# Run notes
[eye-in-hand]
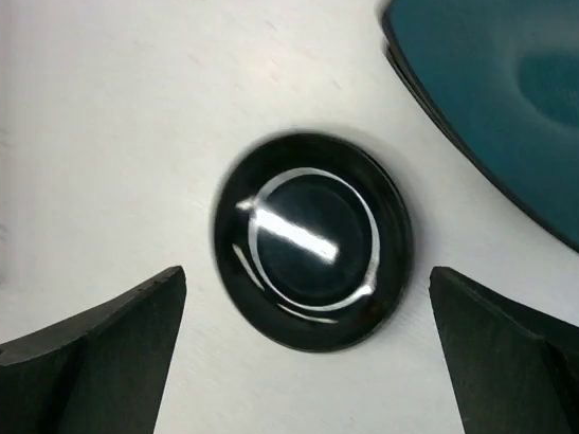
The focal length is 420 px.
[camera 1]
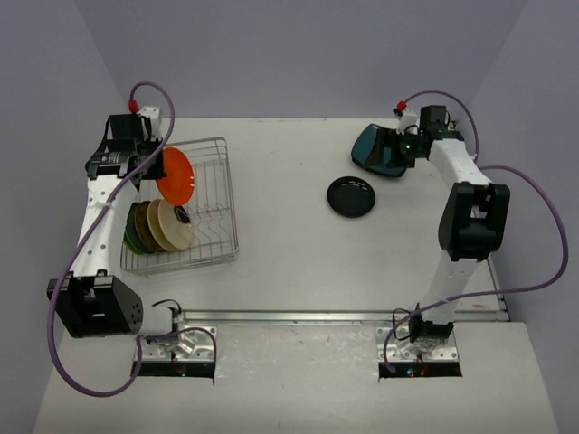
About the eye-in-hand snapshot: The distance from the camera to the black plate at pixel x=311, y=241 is 0.29 metres.
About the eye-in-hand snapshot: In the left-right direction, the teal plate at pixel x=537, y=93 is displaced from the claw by 0.12 metres right.
